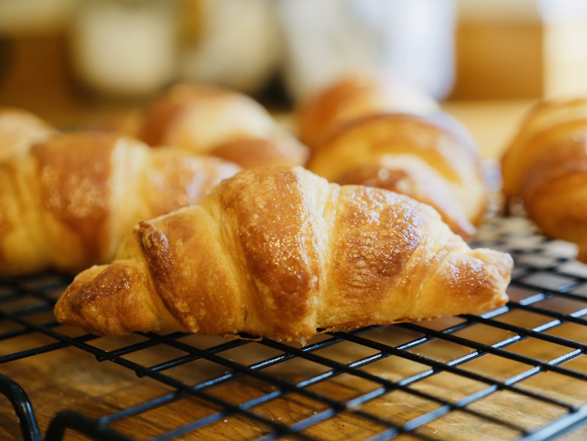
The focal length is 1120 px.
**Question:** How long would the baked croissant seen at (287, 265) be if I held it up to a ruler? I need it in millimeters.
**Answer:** Approx. 132 mm.

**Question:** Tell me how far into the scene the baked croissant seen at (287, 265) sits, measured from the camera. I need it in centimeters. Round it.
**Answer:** Approx. 32 cm.

